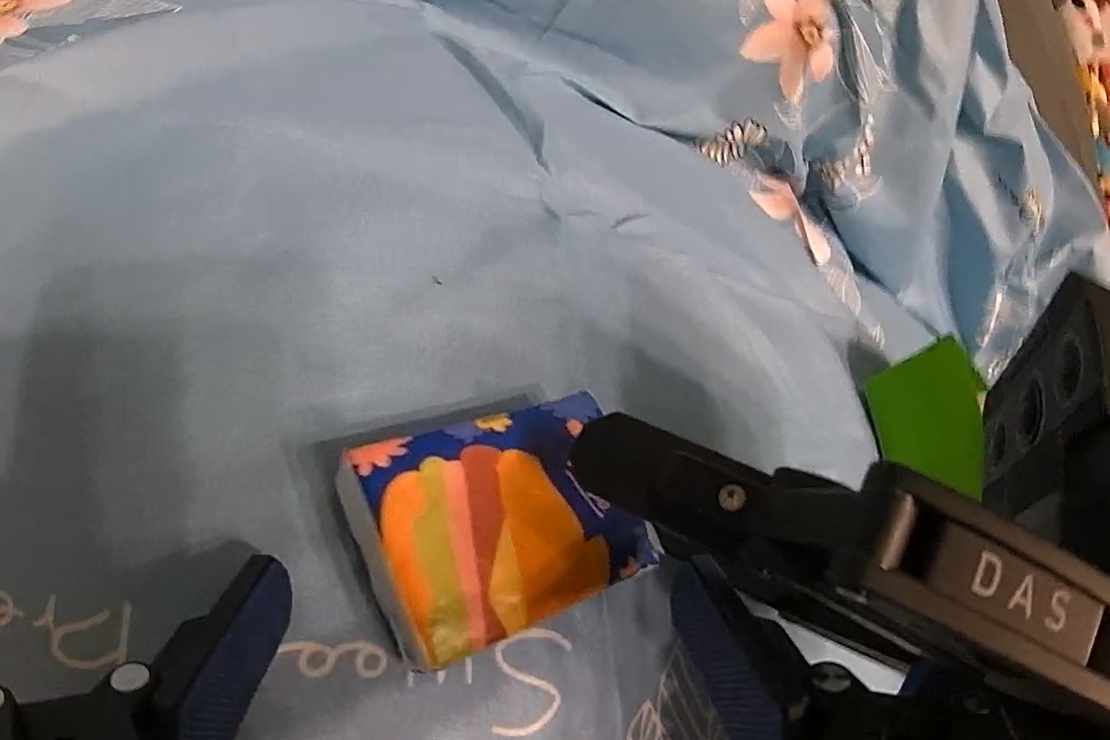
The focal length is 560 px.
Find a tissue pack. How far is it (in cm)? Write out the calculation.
Location: (487, 531)
Edges: (455, 424), (535, 622)
Apparent span = sqrt((535 - 455)**2 + (622 - 424)**2) = 214 px
Physical span ~ 5.1 cm
Depth = focal length * physical span / apparent span = 560 * 5.1 / 214 = 13.3 cm
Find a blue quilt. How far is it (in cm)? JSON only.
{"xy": [395, 231], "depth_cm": 19.0}
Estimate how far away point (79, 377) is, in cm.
12.0
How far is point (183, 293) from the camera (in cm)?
14.4
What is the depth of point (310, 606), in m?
0.125
